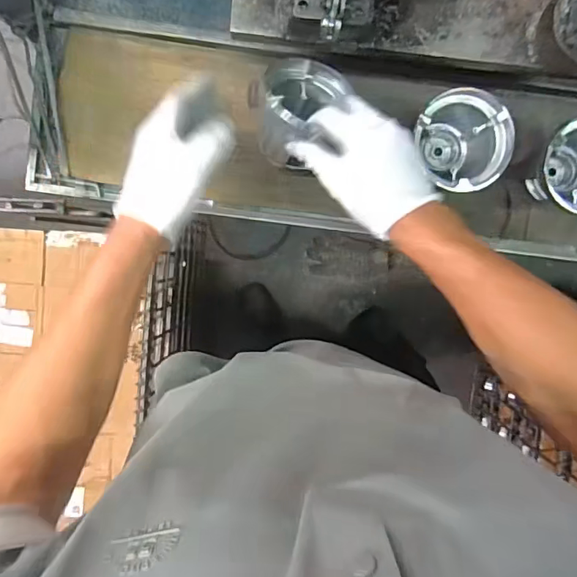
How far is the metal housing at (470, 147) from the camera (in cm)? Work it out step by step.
Edge pixels: (464, 87), (464, 193)
True size ~ 10.9 cm
Size in the image = 193 - 87 = 106 px
Focal length ~ 490 px
Distance = focal length * true size / size in the image = 490 * 10.9 / 106 = 50.4 cm
